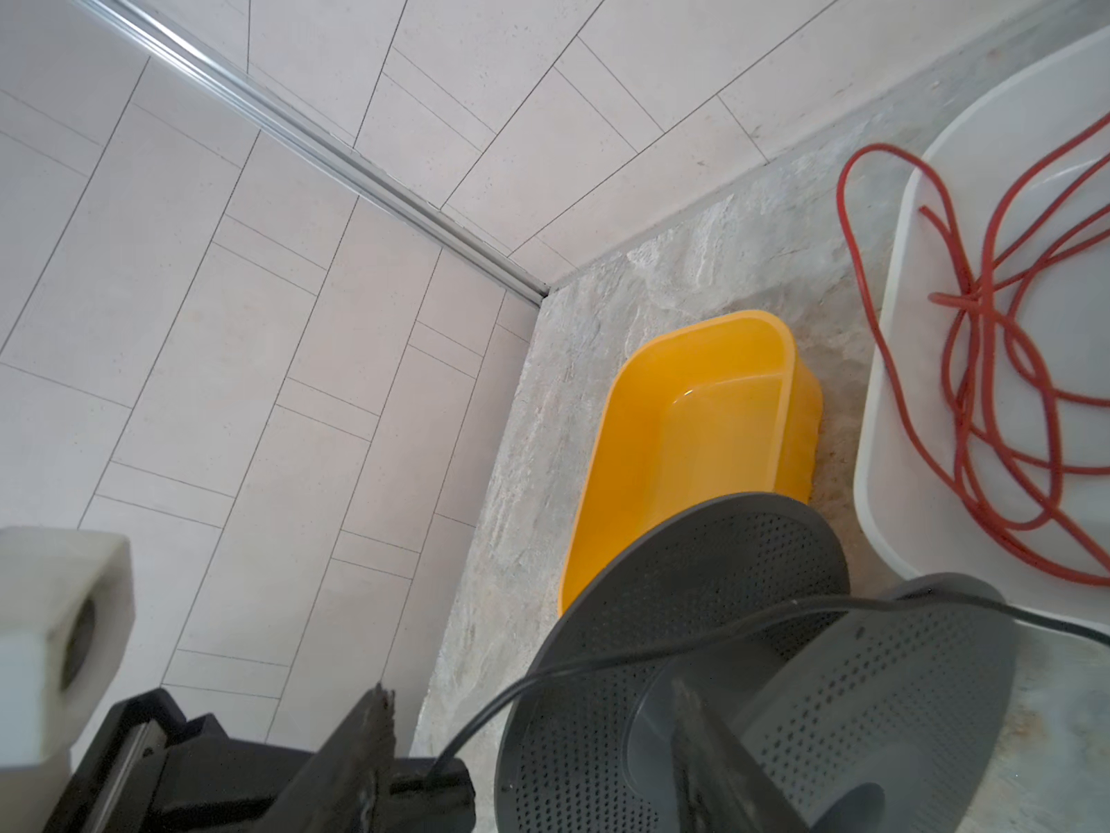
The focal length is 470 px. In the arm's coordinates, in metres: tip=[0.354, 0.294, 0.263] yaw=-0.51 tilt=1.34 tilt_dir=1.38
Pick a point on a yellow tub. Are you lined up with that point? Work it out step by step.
Yellow tub: pixel (714, 409)
Spot straight below the gripper: (858, 778)
Gap right in the picture ~ -0.042 m
Gap up in the picture ~ 0.249 m
Picture right, in the arm's axes = (cos(yaw), sin(yaw)) = (cos(-0.51), sin(-0.51)) = (0.873, -0.488)
Picture up, in the arm's axes = (-sin(yaw), cos(yaw)) = (0.488, 0.873)
Move = gap right * picture right + gap up * picture up = -0.042 * (0.873, -0.488) + 0.249 * (0.488, 0.873) = (0.085, 0.238) m
Goal = tip + move = (0.354, 0.294) + (0.085, 0.238) = (0.439, 0.532) m
Distance to move = sqrt(0.085**2 + 0.238**2) = 0.253 m
Lined up (within 0.02 m)? 0.253 >= 0.02, so no
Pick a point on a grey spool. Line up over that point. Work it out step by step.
Grey spool: pixel (741, 553)
Spot straight below the gripper: (858, 778)
Gap right in the picture ~ -0.002 m
Gap up in the picture ~ 0.072 m
Picture right, in the arm's axes = (cos(yaw), sin(yaw)) = (cos(-0.51), sin(-0.51)) = (0.873, -0.488)
Picture up, in the arm's axes = (-sin(yaw), cos(yaw)) = (0.488, 0.873)
Move = gap right * picture right + gap up * picture up = -0.002 * (0.873, -0.488) + 0.072 * (0.488, 0.873) = (0.033, 0.064) m
Goal = tip + move = (0.354, 0.294) + (0.033, 0.064) = (0.387, 0.358) m
Distance to move = sqrt(0.033**2 + 0.064**2) = 0.072 m
Lined up already (within 0.02 m)? 0.072 >= 0.02, so no
